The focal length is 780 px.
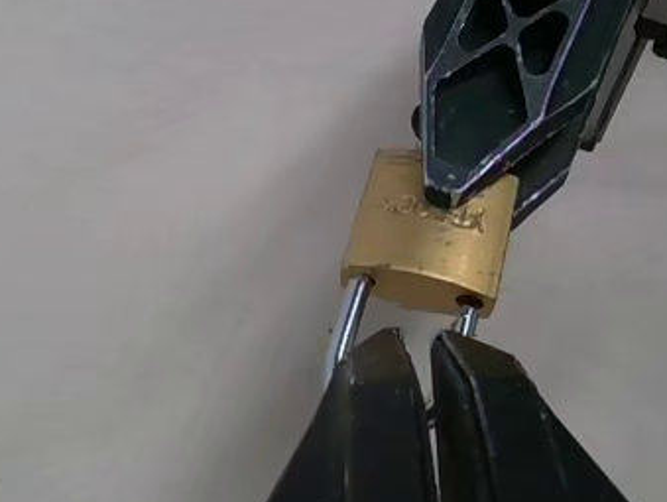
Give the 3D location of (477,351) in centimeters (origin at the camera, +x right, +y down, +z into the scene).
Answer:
(1.7, 1.2, 9.1)

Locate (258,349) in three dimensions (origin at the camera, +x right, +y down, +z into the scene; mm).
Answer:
(-23, 30, 235)

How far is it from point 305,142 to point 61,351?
4.72 inches

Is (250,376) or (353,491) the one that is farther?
(250,376)

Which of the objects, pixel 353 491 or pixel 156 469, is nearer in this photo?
pixel 353 491

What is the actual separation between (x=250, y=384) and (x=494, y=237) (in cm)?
13.4

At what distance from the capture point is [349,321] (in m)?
0.12

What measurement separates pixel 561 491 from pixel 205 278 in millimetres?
193

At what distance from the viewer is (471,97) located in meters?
0.11

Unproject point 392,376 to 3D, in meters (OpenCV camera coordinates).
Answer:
(0.006, 0.014, 0.082)

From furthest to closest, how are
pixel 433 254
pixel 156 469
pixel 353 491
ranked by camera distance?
pixel 156 469 → pixel 433 254 → pixel 353 491

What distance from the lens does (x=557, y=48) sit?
0.11m

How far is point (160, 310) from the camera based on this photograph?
23.8cm

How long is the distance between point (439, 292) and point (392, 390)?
0.101ft

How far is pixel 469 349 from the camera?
0.09m

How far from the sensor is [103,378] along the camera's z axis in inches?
8.66

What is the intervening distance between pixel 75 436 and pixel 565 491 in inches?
6.71

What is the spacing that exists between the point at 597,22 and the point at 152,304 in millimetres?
164

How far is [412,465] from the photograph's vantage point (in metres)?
0.07

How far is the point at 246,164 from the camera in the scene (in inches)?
11.11

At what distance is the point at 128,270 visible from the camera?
245 mm

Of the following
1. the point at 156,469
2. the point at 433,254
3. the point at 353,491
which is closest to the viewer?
the point at 353,491
